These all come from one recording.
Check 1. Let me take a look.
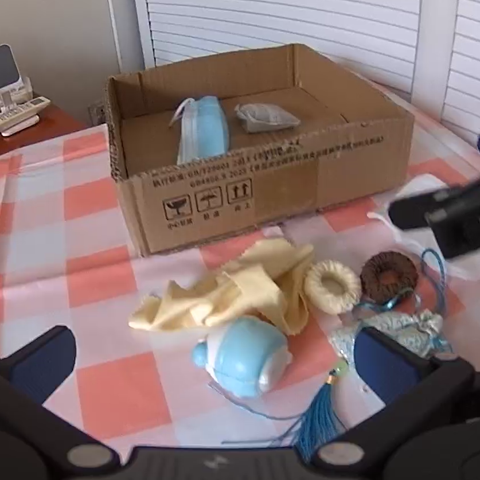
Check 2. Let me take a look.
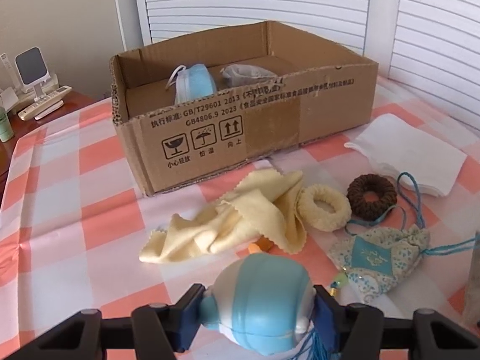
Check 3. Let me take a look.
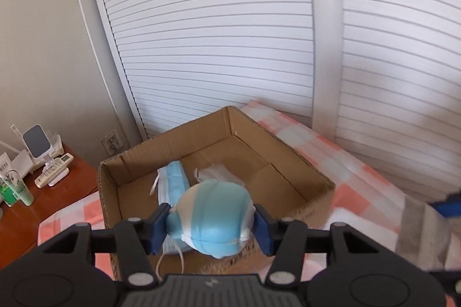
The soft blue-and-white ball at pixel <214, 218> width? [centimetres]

Somewhere near 4.5 cm.

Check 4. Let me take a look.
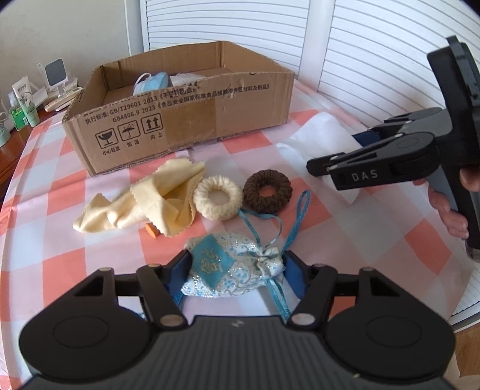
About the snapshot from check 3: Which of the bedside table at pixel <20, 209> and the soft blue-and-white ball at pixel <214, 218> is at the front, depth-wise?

Should be the soft blue-and-white ball.

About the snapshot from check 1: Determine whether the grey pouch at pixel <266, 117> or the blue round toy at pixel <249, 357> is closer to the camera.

The blue round toy sits closer.

